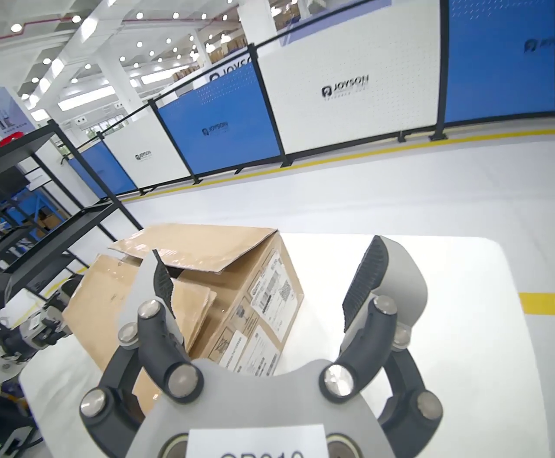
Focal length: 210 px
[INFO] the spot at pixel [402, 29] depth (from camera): 1.5 meters
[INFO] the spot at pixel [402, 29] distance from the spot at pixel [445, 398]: 2.4 meters
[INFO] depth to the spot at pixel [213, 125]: 2.6 meters
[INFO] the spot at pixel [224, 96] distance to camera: 2.3 meters
